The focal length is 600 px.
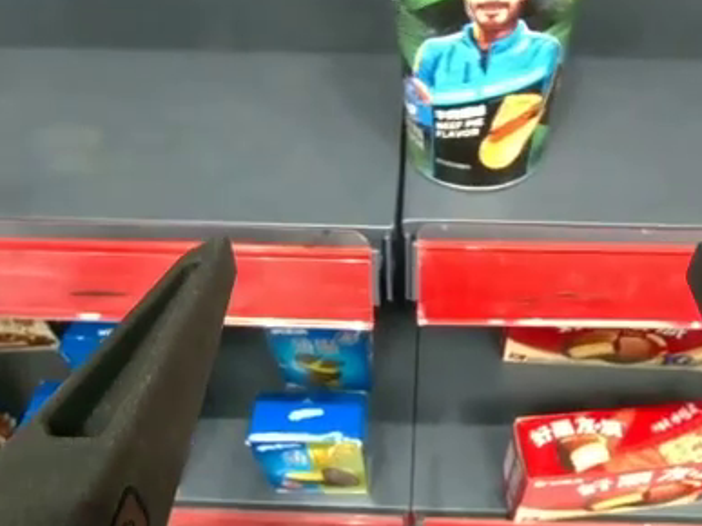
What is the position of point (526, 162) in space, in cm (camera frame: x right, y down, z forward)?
(8.3, -4.8, 27.7)

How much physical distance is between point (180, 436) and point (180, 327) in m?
0.017

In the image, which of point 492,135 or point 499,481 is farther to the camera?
point 499,481

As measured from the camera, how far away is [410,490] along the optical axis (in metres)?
0.579

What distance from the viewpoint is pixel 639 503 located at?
20.64 inches

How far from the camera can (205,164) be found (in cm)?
30.7

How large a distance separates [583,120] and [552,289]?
0.104 m

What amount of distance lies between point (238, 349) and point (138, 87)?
38.9cm

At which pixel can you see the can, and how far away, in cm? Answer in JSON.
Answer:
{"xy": [492, 60], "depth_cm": 23.7}

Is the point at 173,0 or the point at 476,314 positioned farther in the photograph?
the point at 173,0

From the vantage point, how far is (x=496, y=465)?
583 mm

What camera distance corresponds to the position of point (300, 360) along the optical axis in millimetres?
603

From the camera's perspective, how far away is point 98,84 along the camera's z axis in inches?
13.95

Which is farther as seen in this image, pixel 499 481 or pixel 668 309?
pixel 499 481

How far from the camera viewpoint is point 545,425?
498 mm

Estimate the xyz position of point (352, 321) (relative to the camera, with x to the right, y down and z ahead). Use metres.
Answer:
(0.001, 0.028, 0.281)

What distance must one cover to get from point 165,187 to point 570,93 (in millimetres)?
217

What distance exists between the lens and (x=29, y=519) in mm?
69

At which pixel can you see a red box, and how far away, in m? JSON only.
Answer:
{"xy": [633, 459], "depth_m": 0.470}
